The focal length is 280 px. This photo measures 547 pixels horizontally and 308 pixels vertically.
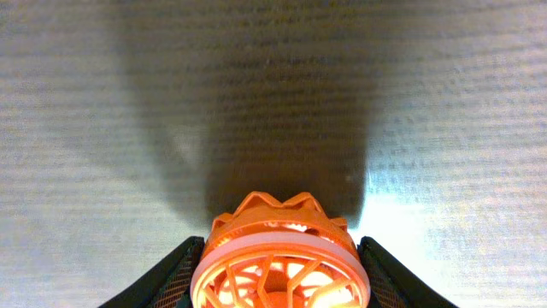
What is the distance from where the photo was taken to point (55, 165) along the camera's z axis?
0.090m

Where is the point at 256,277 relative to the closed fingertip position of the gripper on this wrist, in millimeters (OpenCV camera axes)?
(-4, -2, -23)

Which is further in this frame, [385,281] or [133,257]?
[133,257]

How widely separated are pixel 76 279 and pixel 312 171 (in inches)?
4.59

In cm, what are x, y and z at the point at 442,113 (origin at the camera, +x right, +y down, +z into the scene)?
(4.7, -1.2, 7.8)

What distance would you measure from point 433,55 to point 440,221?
0.198ft

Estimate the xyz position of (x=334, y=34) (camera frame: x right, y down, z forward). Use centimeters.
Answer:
(1.5, -2.9, 6.8)

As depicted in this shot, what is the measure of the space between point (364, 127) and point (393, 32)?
0.026m

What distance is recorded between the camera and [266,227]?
74 mm

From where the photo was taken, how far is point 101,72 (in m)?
0.074

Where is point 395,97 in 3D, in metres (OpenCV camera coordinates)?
(0.033, -0.015, 0.076)

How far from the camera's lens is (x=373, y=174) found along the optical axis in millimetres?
89

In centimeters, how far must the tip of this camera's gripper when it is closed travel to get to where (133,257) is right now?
6.0

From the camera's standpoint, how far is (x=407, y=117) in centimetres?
7.9

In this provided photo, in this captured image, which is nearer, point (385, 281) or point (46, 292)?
point (385, 281)

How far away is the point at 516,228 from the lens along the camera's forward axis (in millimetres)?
100

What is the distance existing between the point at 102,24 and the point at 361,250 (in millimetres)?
93

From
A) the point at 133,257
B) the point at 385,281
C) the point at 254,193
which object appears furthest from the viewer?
the point at 133,257

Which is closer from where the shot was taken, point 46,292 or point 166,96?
point 166,96

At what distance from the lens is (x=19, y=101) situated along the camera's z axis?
7.8 centimetres

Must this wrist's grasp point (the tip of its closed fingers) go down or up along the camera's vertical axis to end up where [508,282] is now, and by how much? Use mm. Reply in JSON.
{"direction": "down", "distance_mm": 21}

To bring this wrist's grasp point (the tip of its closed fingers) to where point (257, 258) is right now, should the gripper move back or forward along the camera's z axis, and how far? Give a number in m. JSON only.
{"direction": "back", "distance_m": 0.026}

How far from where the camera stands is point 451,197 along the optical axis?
9.3 centimetres

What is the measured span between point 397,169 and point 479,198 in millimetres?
33

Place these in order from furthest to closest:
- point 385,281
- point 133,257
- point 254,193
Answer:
point 133,257 → point 254,193 → point 385,281

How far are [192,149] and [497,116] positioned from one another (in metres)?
0.089

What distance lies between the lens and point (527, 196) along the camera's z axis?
0.092m
